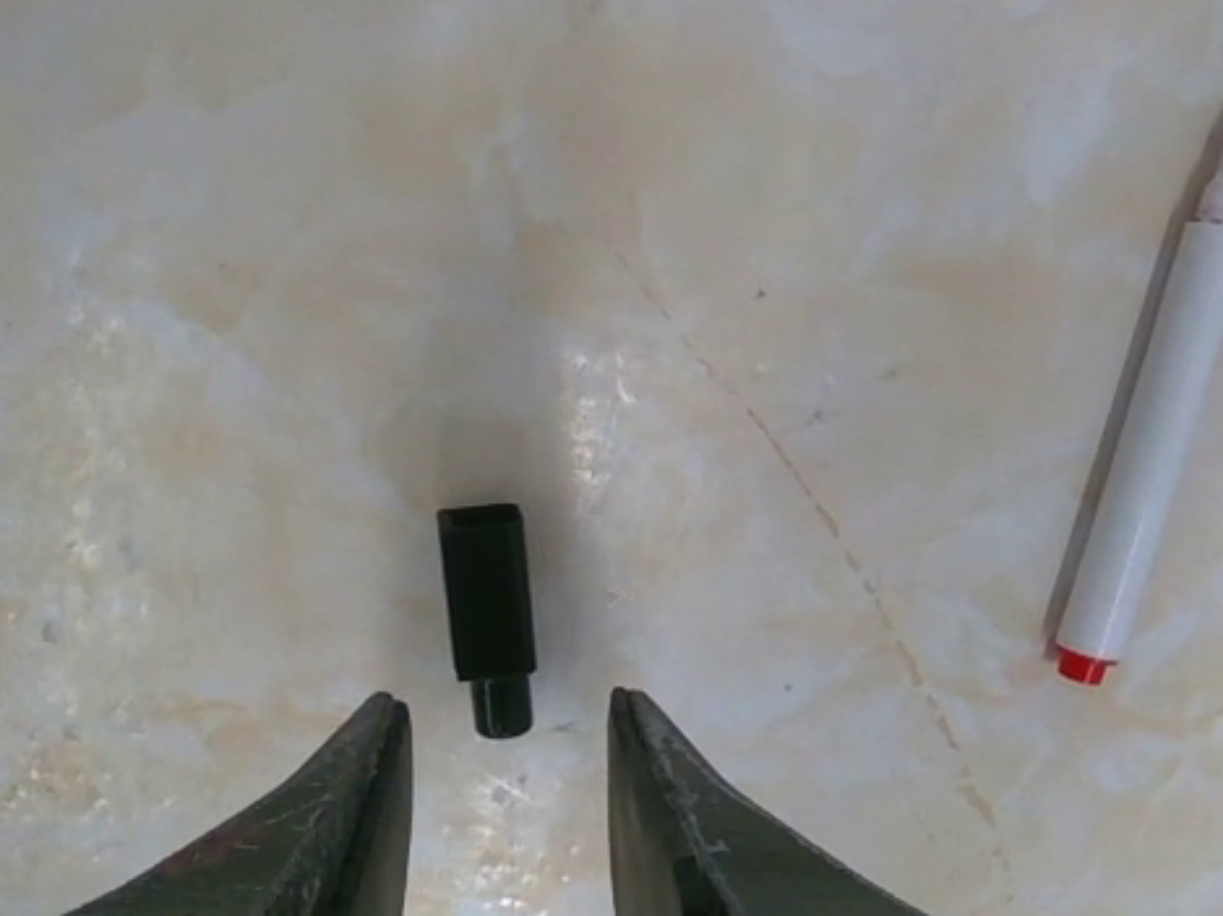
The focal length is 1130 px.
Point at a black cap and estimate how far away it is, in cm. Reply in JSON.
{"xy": [486, 598], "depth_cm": 16.2}
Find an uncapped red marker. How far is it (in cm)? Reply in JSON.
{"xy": [1143, 421], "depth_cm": 17.0}
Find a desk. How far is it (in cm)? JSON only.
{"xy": [87, 238], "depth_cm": 15.1}
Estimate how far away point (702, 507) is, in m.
0.17
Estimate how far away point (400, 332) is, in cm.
15.9
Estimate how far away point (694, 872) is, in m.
0.09
